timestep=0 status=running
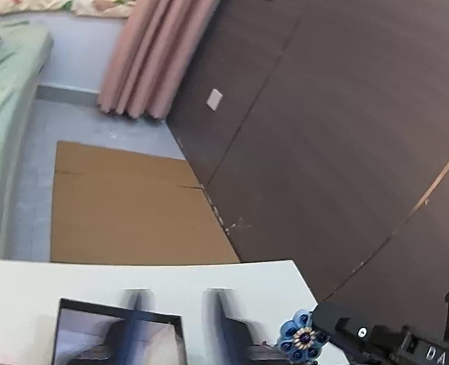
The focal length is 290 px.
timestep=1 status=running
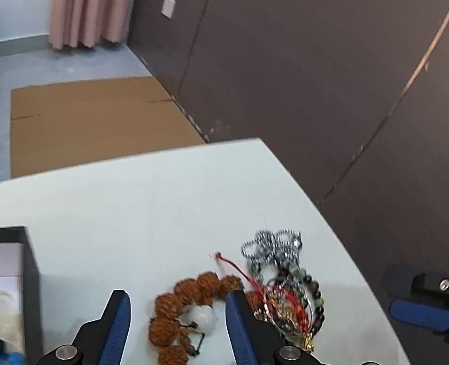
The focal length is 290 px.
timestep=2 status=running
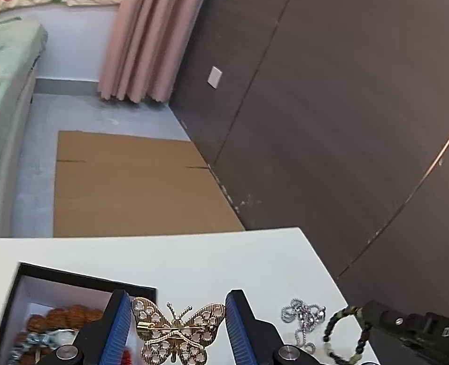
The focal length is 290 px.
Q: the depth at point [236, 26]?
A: about 46.3 in
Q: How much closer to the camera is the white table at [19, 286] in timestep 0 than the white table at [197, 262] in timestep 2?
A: 3.6 in
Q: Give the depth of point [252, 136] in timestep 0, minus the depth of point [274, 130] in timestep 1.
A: 13.5 in
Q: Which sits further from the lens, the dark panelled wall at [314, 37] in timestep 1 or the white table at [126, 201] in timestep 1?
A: the dark panelled wall
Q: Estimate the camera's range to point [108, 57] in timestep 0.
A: about 55.9 in
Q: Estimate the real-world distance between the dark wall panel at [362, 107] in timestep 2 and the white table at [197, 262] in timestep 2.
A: about 25.2 in
